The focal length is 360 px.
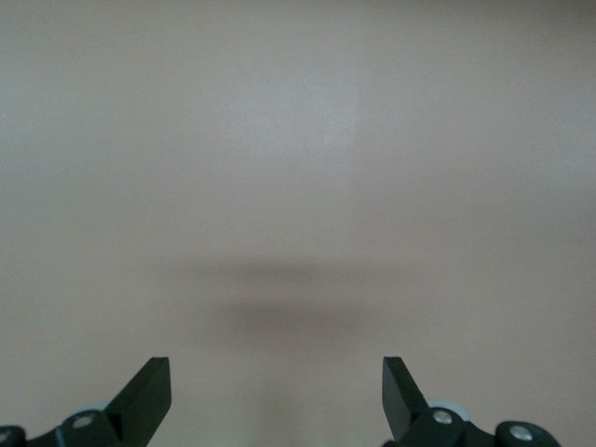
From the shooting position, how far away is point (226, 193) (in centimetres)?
60.1

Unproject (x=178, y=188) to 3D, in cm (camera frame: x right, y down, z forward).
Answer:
(-20.4, -6.5, 60.1)

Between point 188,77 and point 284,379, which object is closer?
point 188,77

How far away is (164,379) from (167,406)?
17 millimetres

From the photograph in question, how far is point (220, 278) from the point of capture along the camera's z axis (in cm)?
62.2

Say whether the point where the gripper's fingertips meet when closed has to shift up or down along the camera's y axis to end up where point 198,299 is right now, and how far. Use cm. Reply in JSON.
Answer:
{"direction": "down", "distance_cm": 6.3}

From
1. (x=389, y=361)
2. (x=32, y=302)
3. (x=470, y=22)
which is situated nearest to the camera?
(x=389, y=361)

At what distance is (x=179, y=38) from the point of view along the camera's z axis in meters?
0.568

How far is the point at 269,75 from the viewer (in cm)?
57.5

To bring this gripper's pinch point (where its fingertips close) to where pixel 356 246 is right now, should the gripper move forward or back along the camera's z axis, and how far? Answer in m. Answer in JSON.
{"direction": "forward", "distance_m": 0.449}

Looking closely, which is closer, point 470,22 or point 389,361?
point 389,361

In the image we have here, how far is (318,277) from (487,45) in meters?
0.464

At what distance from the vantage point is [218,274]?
2.036 ft

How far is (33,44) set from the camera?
22.45 inches

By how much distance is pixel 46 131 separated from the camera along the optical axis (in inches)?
23.18

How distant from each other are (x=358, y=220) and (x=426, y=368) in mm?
296

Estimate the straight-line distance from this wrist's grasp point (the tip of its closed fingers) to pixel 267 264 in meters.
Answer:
0.456

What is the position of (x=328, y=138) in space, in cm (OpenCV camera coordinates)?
(4.5, -14.5, 58.8)

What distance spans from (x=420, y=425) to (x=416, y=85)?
572 millimetres

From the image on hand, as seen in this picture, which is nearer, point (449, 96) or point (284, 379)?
point (449, 96)

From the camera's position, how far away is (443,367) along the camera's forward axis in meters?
0.641

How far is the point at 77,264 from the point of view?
619 mm

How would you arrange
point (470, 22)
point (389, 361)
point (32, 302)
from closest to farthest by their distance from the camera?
point (389, 361), point (470, 22), point (32, 302)

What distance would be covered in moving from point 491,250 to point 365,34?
0.412 m

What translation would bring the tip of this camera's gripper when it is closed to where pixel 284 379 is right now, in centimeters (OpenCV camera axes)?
(-1.9, 21.1, 48.2)

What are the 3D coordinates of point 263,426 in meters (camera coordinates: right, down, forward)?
(-0.070, 0.367, 0.660)

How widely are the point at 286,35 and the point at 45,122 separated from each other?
418 millimetres
